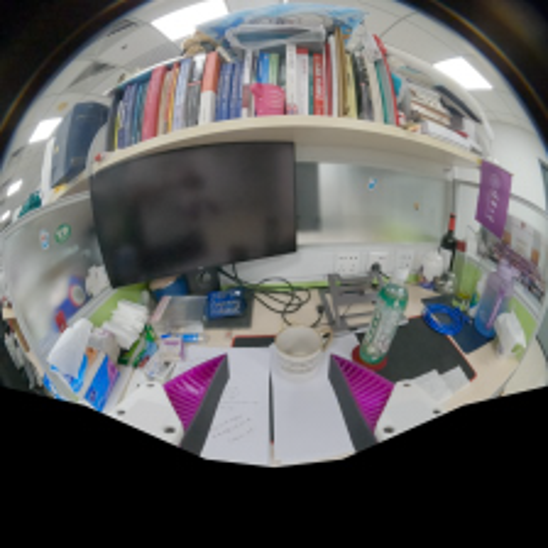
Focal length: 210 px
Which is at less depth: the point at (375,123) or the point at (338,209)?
The point at (375,123)
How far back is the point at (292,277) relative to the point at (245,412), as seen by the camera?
About 38.1 centimeters
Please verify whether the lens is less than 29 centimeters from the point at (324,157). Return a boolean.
False
